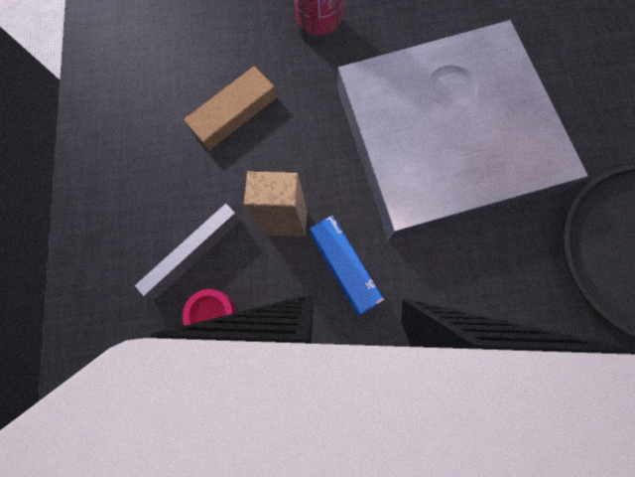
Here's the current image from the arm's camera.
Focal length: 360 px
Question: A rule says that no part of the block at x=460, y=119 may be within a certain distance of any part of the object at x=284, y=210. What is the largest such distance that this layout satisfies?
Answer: around 59 mm

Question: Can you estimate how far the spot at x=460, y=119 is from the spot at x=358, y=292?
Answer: around 161 mm

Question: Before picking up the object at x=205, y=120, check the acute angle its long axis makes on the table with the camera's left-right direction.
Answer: around 41 degrees

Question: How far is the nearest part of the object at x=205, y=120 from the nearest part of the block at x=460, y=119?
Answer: around 57 mm

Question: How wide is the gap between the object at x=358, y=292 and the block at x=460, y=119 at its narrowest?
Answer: around 33 mm

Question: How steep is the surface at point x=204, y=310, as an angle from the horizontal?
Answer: around 0 degrees

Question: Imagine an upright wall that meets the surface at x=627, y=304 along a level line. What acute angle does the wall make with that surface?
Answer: around 90 degrees

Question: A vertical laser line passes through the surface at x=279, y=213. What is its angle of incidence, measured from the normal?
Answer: around 90 degrees

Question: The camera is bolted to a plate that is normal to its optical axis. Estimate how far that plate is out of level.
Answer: around 14 degrees

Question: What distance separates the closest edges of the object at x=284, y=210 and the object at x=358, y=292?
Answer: around 5 mm

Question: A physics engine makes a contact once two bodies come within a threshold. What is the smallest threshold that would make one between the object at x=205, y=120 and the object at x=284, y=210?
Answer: around 80 mm

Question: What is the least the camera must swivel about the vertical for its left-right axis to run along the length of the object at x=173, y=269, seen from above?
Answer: around 44 degrees

